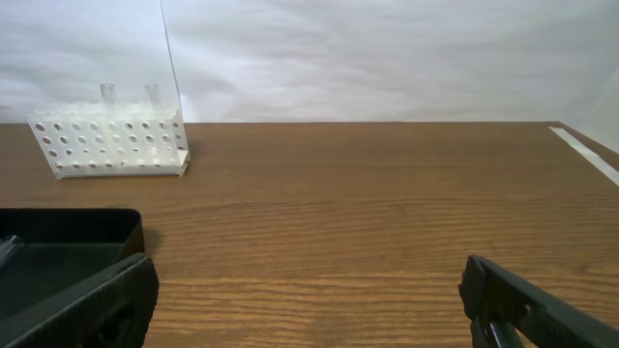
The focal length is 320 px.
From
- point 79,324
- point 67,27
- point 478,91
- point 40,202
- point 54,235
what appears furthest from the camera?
point 478,91

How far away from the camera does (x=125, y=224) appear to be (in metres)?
0.326

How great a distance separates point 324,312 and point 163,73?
504 millimetres

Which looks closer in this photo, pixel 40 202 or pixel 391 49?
pixel 40 202

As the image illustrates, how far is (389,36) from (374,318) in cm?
47.6

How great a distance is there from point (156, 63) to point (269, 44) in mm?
204

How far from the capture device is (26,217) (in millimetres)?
318

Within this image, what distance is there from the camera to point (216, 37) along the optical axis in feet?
1.776

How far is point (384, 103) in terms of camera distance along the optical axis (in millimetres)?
626

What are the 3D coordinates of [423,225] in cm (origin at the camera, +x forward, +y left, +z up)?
(38.1, -13.7, -5.9)

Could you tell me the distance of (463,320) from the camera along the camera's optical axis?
0.901 ft

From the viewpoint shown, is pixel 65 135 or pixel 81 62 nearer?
pixel 65 135

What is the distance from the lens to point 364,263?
32.8cm

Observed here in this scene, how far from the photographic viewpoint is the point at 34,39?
52.6cm

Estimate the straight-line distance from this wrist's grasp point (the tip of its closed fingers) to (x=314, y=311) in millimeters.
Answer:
203

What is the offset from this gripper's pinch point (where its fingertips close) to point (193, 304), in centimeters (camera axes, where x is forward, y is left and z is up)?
(18.5, 10.5, -8.5)

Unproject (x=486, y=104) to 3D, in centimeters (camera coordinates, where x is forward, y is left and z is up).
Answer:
(63.9, -36.1, 14.7)

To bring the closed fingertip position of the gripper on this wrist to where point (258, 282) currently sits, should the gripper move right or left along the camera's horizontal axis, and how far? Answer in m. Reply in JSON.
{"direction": "left", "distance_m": 0.050}

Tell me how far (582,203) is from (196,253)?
0.501 m

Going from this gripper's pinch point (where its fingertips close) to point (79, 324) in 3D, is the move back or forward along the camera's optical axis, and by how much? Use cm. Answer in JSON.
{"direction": "back", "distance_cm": 3.2}

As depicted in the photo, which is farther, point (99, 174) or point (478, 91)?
point (478, 91)

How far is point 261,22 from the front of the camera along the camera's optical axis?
0.534m

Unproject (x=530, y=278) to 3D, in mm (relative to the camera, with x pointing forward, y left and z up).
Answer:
(315, -222, -103)

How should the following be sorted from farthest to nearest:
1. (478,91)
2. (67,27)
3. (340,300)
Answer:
(478,91)
(67,27)
(340,300)

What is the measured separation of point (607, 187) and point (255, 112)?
0.583m

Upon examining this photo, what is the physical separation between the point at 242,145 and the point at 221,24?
0.207 metres

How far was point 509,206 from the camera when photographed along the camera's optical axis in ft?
1.366
